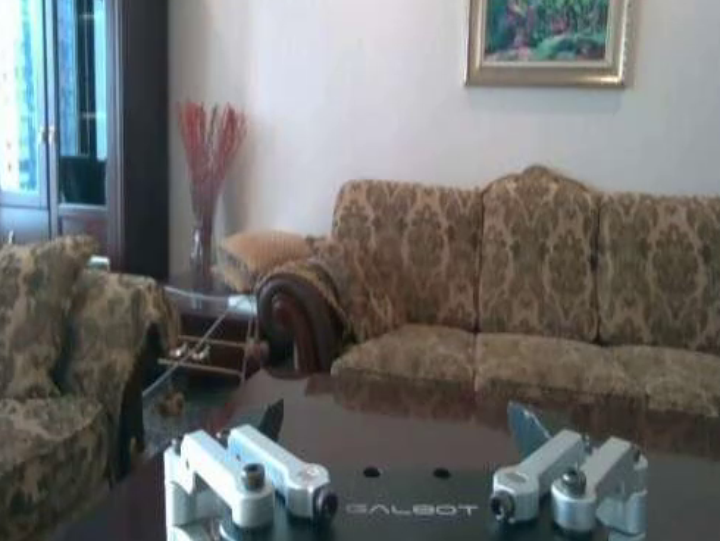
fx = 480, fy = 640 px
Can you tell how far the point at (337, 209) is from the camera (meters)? 2.459 m
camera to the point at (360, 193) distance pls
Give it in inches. 95.5 in
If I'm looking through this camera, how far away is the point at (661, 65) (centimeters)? 232.8 cm
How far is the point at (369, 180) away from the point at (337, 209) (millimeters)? 201 mm
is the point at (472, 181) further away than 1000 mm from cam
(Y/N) Y
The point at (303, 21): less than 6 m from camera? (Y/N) Y
